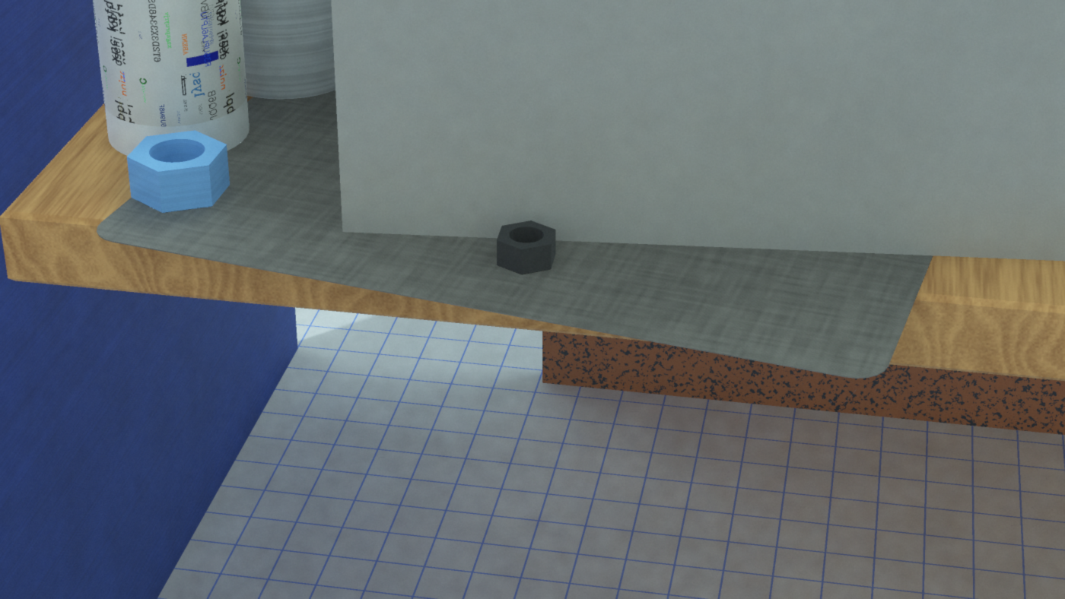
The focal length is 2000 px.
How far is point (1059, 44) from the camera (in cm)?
66.7
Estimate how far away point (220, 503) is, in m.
1.96
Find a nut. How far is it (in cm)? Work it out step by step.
Pixel: (178, 171)
Edge pixels: (129, 177), (227, 165)
Size in the image = √((227 − 129)² + (177 − 165)²) = 99 px
Real size ≈ 3.6 cm
Depth = focal length × real size / size in the image = 2000 × 3.6 / 99 = 72.7 cm
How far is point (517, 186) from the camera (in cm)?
70.9
